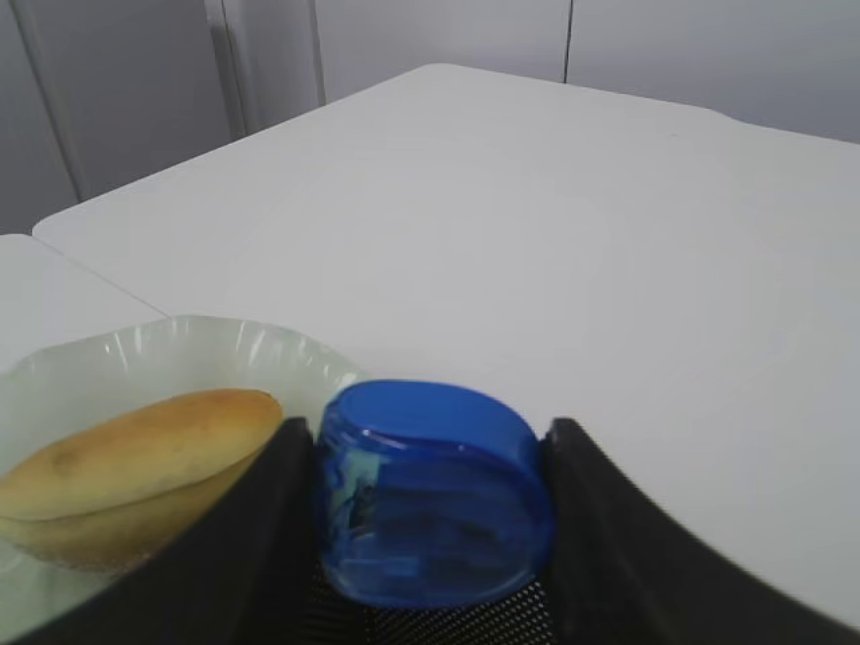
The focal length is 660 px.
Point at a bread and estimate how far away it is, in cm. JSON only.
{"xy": [112, 491], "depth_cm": 26.7}
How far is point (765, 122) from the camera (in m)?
0.789
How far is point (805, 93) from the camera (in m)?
0.748
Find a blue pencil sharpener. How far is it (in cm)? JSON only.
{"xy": [434, 507], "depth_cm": 10.3}
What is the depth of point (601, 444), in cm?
35.2
